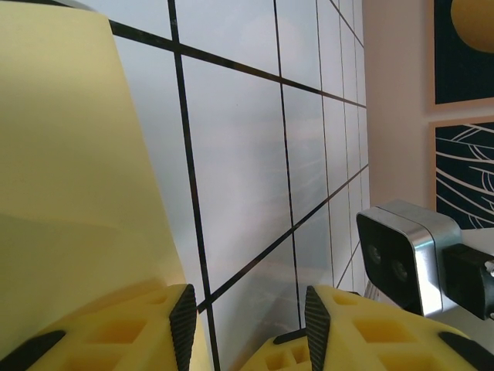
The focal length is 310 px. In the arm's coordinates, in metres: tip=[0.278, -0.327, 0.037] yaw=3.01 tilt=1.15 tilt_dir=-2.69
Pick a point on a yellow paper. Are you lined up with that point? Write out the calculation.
Yellow paper: pixel (85, 231)
Where the gripper would land if lowered straight down: (176, 286)
Error right in the image ≈ -0.036 m
Error up in the image ≈ 0.021 m
Image right, in the arm's axes = (cos(yaw), sin(yaw)) = (cos(3.01), sin(3.01)) = (-0.991, 0.131)
Image up, in the arm's axes = (-sin(yaw), cos(yaw)) = (-0.131, -0.991)
Move = error right * image right + error up * image up = -0.036 * (-0.991, 0.131) + 0.021 * (-0.131, -0.991) = (0.033, -0.026) m
Goal = tip + move = (0.278, -0.327) + (0.033, -0.026) = (0.311, -0.353) m
Length of the move = sqrt(0.033^2 + (-0.026)^2) = 0.042 m
Lined up (within 0.02 m)? 0.042 >= 0.02, so no
